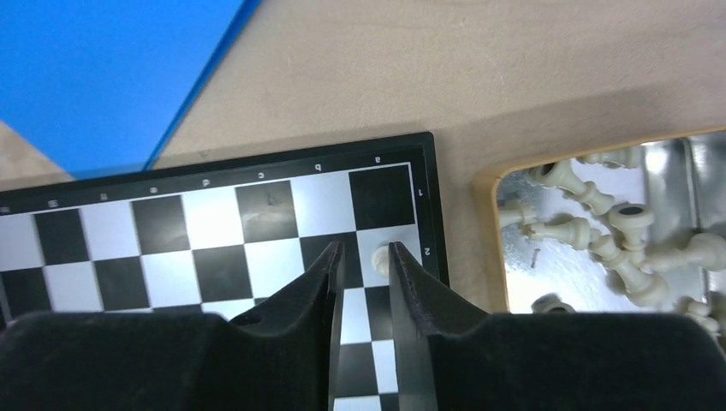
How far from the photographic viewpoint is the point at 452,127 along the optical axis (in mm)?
204

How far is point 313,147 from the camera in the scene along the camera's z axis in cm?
19.7

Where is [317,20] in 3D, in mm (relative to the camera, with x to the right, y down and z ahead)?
(-29, -105, 203)

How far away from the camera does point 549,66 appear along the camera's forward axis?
0.642ft

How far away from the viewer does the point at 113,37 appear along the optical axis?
20.8 cm

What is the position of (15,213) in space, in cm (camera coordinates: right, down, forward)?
(-20.9, 0.1, 21.6)

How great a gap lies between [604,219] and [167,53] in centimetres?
25.8

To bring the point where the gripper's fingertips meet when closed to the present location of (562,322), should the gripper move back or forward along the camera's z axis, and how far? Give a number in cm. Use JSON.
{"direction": "back", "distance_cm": 11.6}

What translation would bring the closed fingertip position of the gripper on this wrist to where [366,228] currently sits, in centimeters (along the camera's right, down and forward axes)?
(0.0, -0.6, 4.9)

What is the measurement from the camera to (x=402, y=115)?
0.206 metres

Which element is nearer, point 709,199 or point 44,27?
point 709,199

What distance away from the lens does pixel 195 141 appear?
0.218 meters

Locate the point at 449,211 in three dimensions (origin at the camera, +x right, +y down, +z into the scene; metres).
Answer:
(0.044, 0.000, 0.209)

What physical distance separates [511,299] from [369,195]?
0.330 ft

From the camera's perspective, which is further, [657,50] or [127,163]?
[127,163]

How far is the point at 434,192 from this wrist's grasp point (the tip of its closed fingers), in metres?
0.062

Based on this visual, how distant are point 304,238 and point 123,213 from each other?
10.6 centimetres

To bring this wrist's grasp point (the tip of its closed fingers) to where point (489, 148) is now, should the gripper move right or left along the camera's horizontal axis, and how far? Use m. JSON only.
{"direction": "right", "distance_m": 0.067}

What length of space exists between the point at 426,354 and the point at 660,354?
3.4cm

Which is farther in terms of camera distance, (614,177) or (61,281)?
(61,281)

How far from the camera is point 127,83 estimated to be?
0.212 m

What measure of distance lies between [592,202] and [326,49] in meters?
0.163

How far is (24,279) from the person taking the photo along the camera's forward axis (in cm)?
22.1

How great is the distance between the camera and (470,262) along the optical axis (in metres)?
0.212

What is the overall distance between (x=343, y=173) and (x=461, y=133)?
0.224ft
